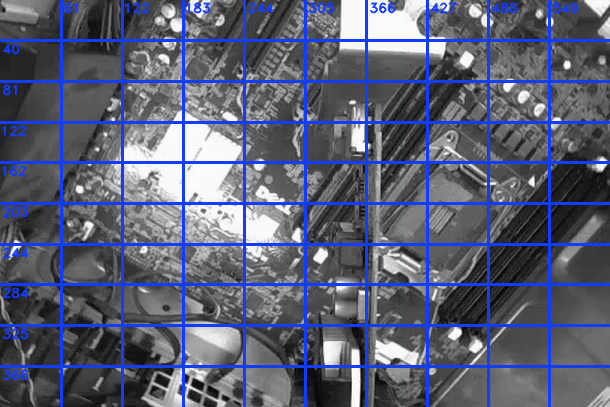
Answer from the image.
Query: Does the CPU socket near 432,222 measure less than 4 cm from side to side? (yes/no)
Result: No
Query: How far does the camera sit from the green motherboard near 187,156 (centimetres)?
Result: About 33.4 cm.
